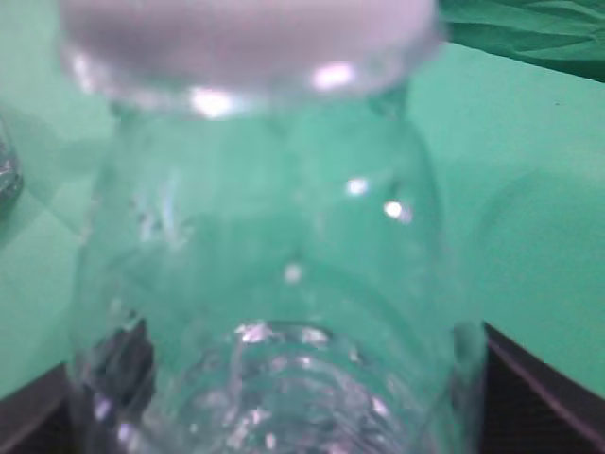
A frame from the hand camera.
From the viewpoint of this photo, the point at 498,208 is 0.265 meters away.
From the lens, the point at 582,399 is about 0.079 meters away.
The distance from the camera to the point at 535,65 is 0.422 meters.
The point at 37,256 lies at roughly 0.250 meters from the camera.
